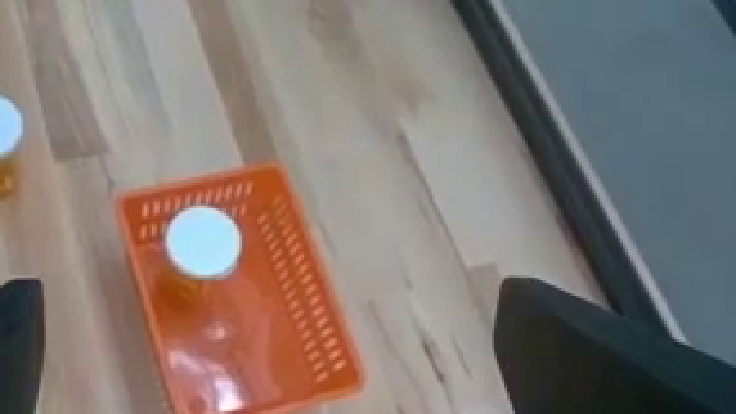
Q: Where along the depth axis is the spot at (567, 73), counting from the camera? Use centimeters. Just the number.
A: 197.7
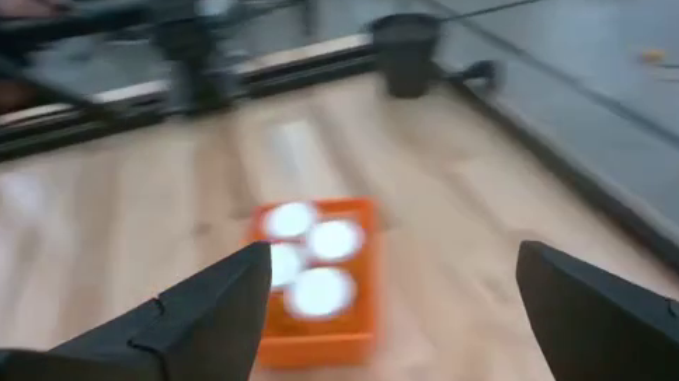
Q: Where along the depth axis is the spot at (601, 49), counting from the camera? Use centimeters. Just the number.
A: 268.2
